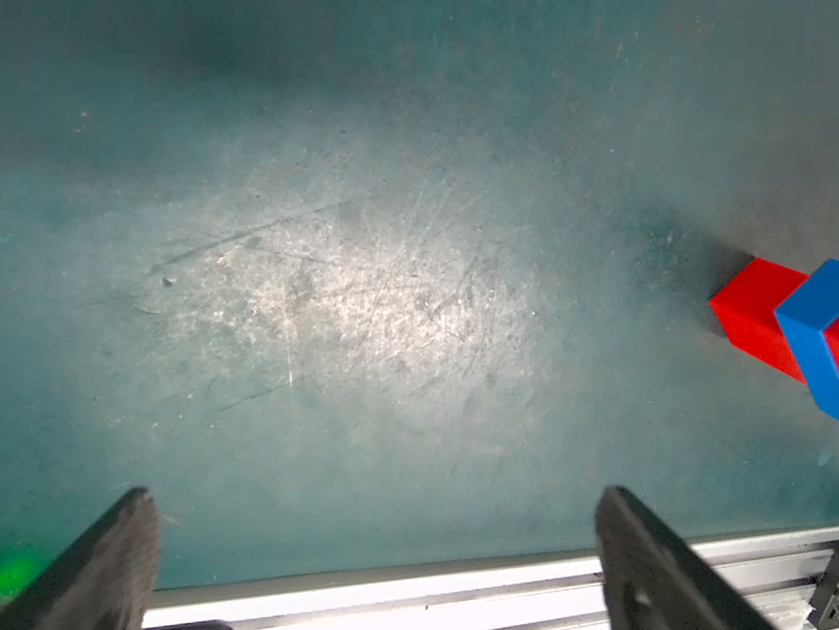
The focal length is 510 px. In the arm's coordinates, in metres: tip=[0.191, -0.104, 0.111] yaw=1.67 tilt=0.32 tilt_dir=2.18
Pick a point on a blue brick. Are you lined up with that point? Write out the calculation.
Blue brick: at (832, 289)
Where the gripper would land: (300, 303)
Error right in the picture ≈ 0.198 m
Error up in the picture ≈ 0.000 m
Picture right, in the arm's axes = (cos(yaw), sin(yaw)) = (cos(1.67), sin(1.67)) = (-0.099, 0.995)
Picture up, in the arm's axes = (-sin(yaw), cos(yaw)) = (-0.995, -0.099)
Move = error right × picture right + error up × picture up = 0.198 × (-0.099, 0.995) + 0.000 × (-0.995, -0.099) = (-0.020, 0.197) m
New position = tip + move = (0.191, -0.104) + (-0.020, 0.197) = (0.171, 0.093) m
Length of the move = √((-0.020)² + 0.197²) = 0.198 m
Lined up (within 0.02 m)? 0.198 ≥ 0.02, so no
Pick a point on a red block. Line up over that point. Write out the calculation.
Red block: at (747, 302)
Where the gripper would land: (300, 303)
Error right in the picture ≈ 0.198 m
Error up in the picture ≈ -0.018 m
Picture right, in the arm's axes = (cos(yaw), sin(yaw)) = (cos(1.67), sin(1.67)) = (-0.099, 0.995)
Picture up, in the arm's axes = (-sin(yaw), cos(yaw)) = (-0.995, -0.099)
Move = error right × picture right + error up × picture up = 0.198 × (-0.099, 0.995) + (-0.018) × (-0.995, -0.099) = (-0.002, 0.199) m
New position = tip + move = (0.191, -0.104) + (-0.002, 0.199) = (0.189, 0.095) m
Length of the move = √((-0.002)² + 0.199²) = 0.199 m
Lined up to begin with (within 0.02 m)? 0.199 ≥ 0.02, so no
